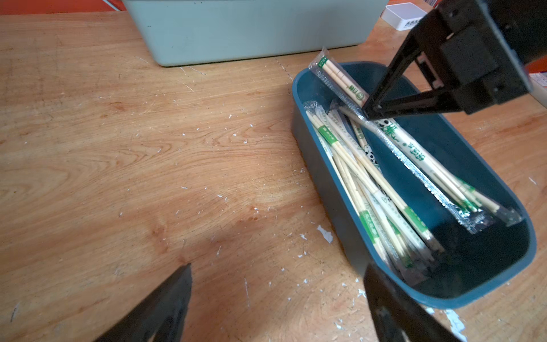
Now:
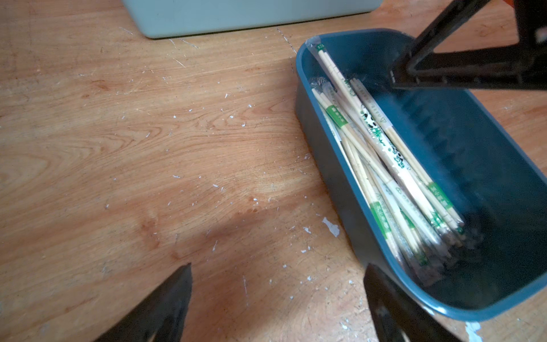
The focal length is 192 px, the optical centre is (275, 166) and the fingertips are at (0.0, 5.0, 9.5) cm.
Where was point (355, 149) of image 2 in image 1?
[345, 164]
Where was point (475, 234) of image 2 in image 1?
[454, 241]
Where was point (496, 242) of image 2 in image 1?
[473, 247]
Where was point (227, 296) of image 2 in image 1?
[230, 297]
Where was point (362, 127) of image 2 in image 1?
[351, 145]
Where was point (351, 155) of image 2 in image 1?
[341, 168]
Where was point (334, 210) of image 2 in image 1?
[328, 219]
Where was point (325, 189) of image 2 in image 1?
[319, 199]
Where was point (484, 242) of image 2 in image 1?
[463, 247]
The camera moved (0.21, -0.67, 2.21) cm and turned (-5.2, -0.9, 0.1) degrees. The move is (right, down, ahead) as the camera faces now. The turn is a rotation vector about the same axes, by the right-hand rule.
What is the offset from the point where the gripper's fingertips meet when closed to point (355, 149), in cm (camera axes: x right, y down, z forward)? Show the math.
Match in image 1: (345, 164)
Lens distortion: small
Corrected for the turn = (345, 164) rotated by (5.2, 0.9, -0.1) degrees = (349, 146)
Parallax in x = 349 - 355 = -6 px, too small to triangulate
Depth ~ 21.2 cm
Right of the camera ~ 8.8 cm
Down from the camera ~ -1.7 cm
From the fingertips = (right, down, depth) - fingertips = (8.8, -1.7, 21.2) - (0.0, 5.0, 9.5) = (8.8, -6.7, 11.7) cm
Is that point where the fingertips would close? no
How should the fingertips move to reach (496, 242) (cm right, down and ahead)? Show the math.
Match in image 1: (473, 247)
Lens distortion: small
Corrected for the turn = (473, 247) rotated by (5.2, 0.9, -0.1) degrees = (473, 228)
Parallax in x = 473 - 496 = -23 px
Pixels from centre = 473 - 275 = 198 px
Depth = (focal length * move right - pixels from centre * move ahead) / parallax = (192 * 0.21 - 198 * 2.21) / (-23) = (40.32 - 437.58) / (-23) = -397.26 / (-23) = 17.3 cm
Right of the camera ~ 20.0 cm
Down from the camera ~ 6.6 cm
From the fingertips = (right, down, depth) - fingertips = (20.0, 6.6, 17.3) - (0.0, 5.0, 9.5) = (20.0, 1.6, 7.8) cm
Is that point where the fingertips would close? no
